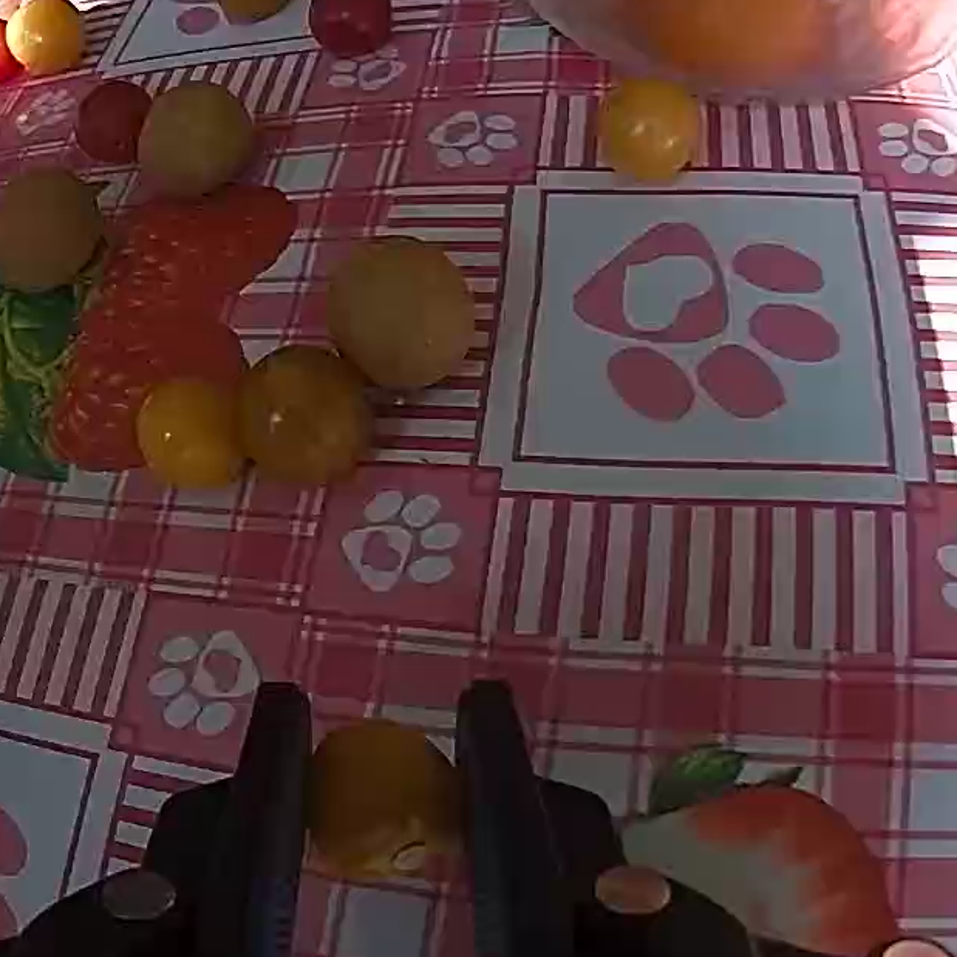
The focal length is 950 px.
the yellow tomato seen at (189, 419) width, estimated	0.017 m
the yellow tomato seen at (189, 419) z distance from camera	0.160 m
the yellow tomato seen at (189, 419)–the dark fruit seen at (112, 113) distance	0.098 m
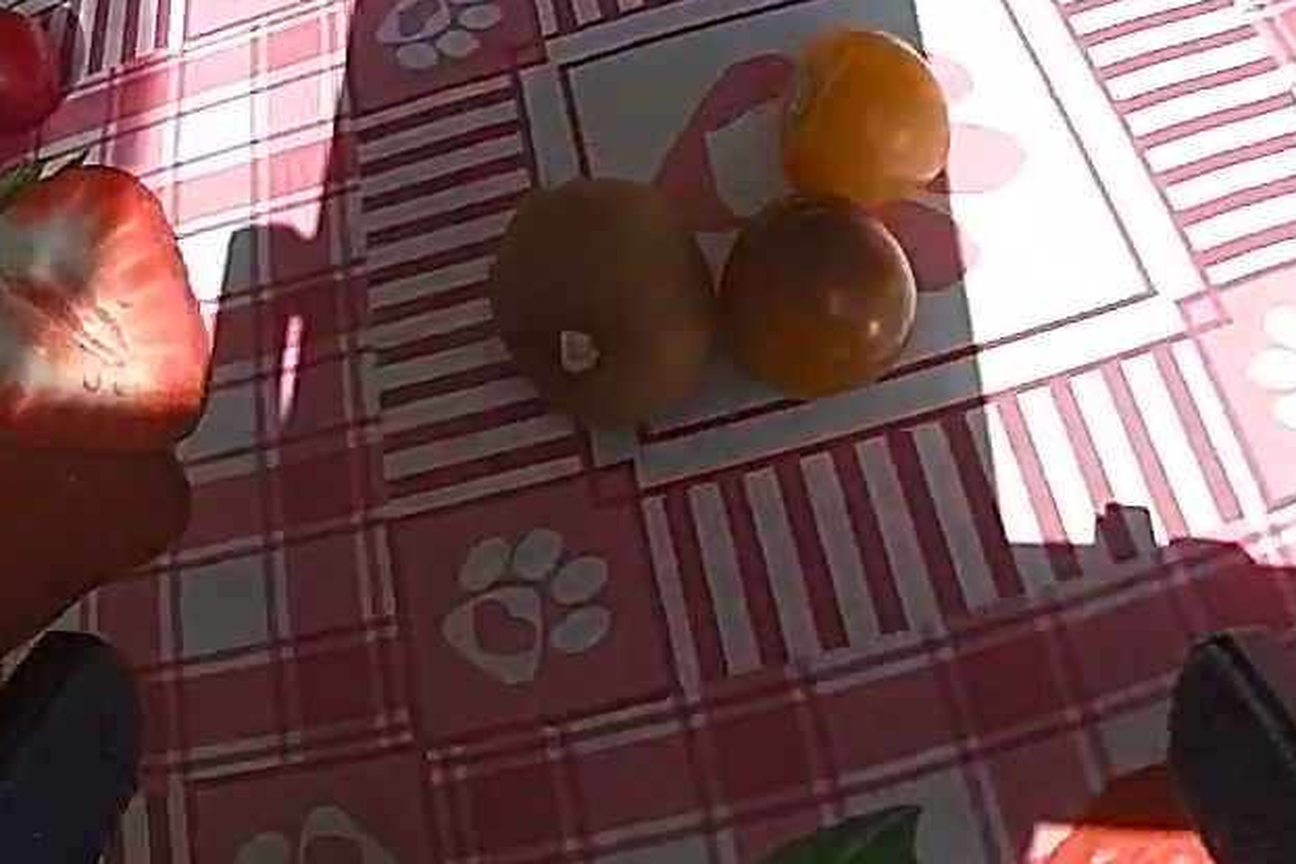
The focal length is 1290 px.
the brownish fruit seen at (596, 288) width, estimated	0.025 m
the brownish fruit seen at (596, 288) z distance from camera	0.141 m
